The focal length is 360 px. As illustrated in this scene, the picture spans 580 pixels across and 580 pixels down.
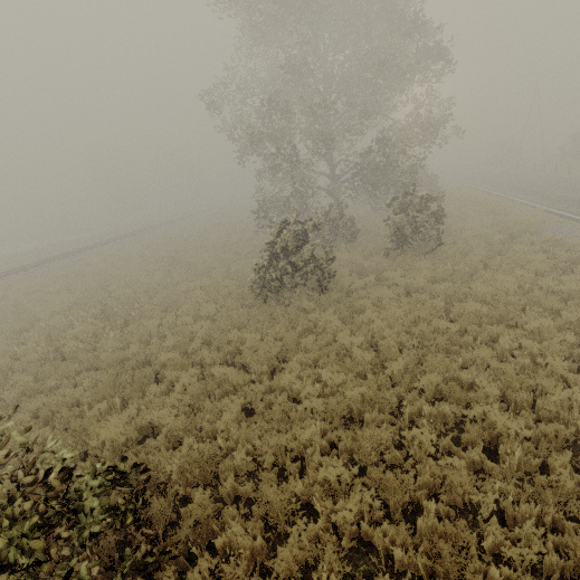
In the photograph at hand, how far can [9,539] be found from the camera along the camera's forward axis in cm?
323

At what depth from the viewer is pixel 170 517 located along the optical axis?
586 centimetres

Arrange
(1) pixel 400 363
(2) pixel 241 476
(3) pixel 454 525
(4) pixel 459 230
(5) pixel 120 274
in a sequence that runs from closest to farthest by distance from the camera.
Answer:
(3) pixel 454 525 < (2) pixel 241 476 < (1) pixel 400 363 < (4) pixel 459 230 < (5) pixel 120 274

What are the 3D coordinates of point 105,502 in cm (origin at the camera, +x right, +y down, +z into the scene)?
(-209, 242, 422)

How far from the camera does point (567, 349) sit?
7.59m

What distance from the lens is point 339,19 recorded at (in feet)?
67.2

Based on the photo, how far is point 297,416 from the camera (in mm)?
7201

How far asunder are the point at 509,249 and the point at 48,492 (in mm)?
15769

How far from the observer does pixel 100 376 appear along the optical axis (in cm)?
1066

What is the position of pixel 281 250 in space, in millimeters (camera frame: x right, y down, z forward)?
(-306, -1442, 13167)

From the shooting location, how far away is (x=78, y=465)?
719 cm

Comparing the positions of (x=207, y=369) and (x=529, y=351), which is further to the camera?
(x=207, y=369)

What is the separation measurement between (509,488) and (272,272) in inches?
395

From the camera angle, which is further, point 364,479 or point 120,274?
point 120,274

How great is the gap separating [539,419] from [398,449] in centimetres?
265

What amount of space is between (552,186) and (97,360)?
31.9 meters

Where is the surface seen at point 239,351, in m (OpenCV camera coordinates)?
(-1.50, 1.86, 10.93)

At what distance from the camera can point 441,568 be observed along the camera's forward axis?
14.0 feet

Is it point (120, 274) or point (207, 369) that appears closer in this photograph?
point (207, 369)

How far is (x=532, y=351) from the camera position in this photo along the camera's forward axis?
25.5 ft

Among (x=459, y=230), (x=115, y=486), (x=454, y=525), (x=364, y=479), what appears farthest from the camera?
(x=459, y=230)

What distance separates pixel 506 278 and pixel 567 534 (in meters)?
8.52

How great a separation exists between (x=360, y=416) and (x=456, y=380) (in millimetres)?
2289
